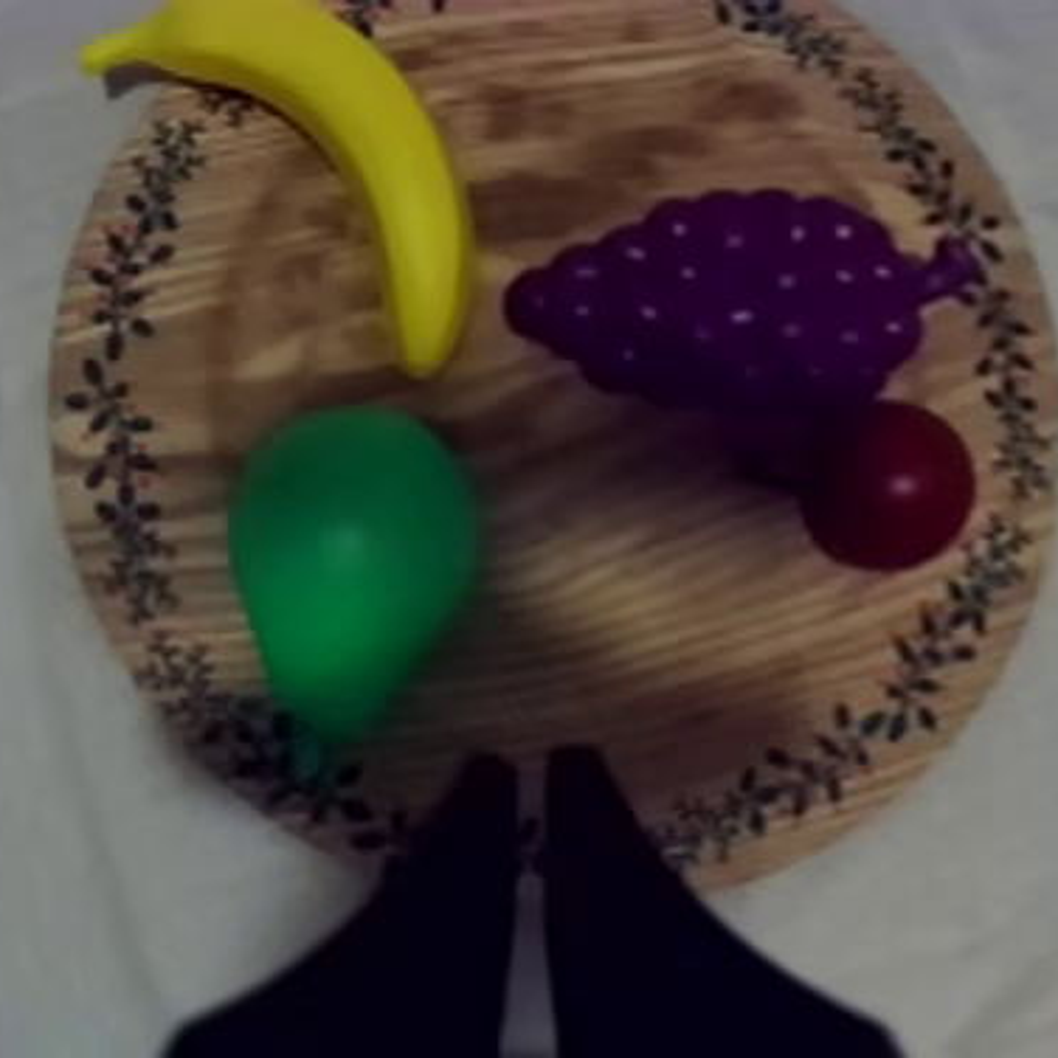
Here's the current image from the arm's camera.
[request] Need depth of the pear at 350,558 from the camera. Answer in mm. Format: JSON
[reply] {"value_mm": 243}
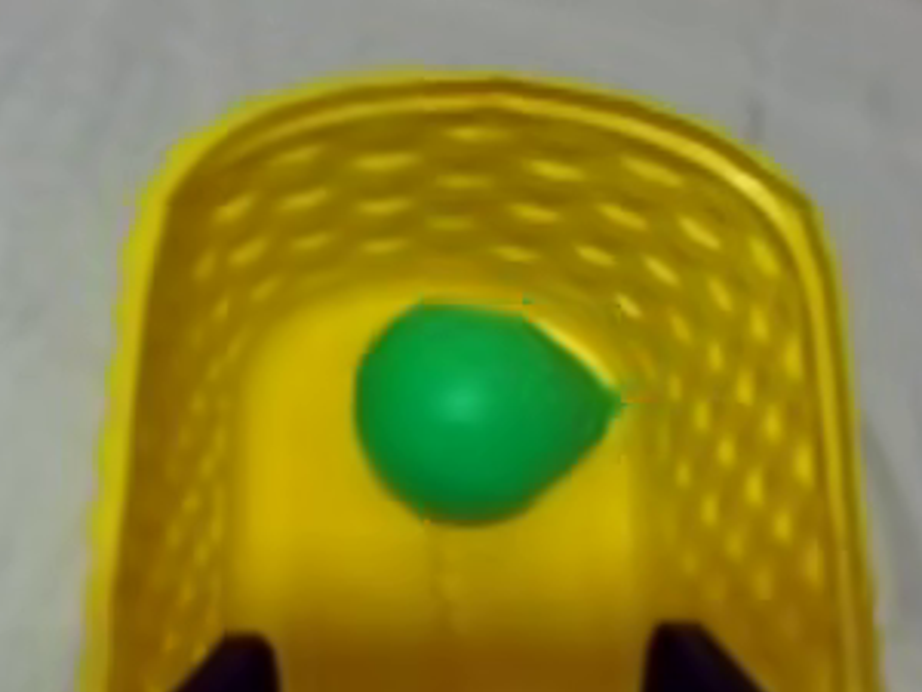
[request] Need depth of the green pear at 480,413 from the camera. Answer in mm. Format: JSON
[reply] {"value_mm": 329}
